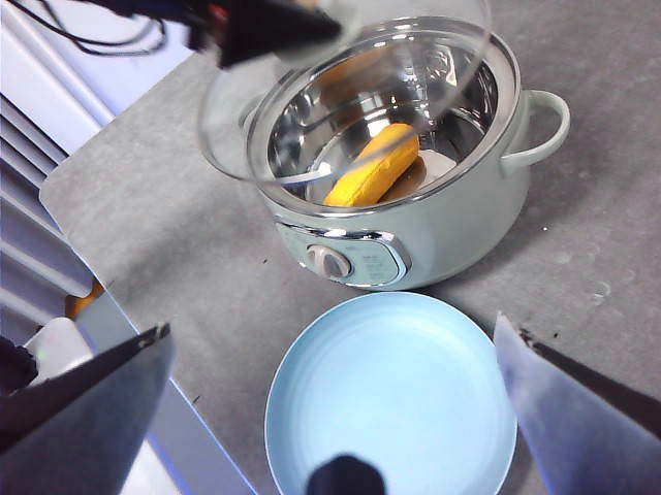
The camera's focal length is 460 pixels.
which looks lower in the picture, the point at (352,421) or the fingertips The point at (352,421)
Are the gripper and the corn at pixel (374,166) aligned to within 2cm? Nope
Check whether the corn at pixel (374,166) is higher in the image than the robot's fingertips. Yep
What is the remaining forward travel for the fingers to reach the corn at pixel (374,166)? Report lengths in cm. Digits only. 31.1
